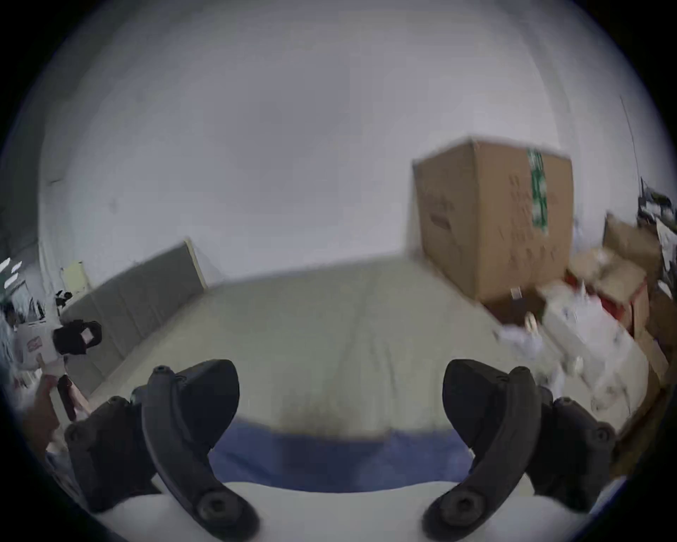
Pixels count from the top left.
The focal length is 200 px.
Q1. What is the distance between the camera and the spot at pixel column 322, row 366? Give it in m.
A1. 0.46

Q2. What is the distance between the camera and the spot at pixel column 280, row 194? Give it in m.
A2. 1.05

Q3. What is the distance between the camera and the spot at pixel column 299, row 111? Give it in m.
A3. 0.85

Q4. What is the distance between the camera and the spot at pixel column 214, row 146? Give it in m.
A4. 0.93

